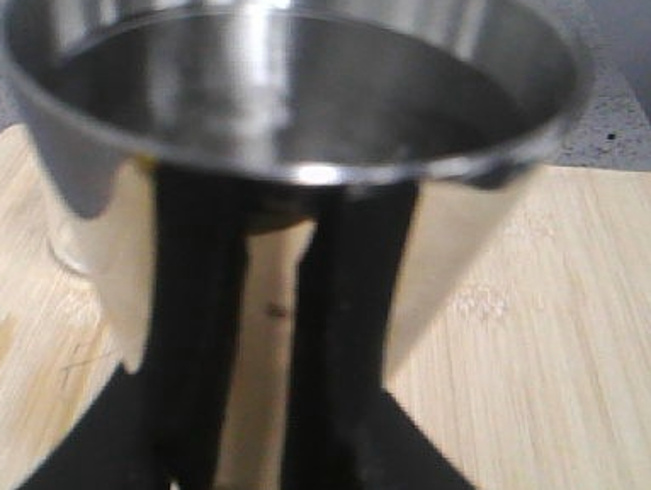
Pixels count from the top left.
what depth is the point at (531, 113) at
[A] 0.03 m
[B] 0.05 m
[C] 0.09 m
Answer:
[C] 0.09 m
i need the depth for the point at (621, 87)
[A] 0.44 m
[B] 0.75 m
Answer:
[A] 0.44 m
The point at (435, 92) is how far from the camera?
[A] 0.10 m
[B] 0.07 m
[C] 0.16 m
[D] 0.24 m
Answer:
[A] 0.10 m
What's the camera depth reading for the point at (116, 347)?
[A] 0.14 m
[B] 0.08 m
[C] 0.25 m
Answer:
[C] 0.25 m
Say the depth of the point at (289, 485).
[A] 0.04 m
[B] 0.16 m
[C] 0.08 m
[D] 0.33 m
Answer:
[C] 0.08 m
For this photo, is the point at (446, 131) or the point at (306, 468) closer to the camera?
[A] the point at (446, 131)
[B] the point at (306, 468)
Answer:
[B] the point at (306, 468)
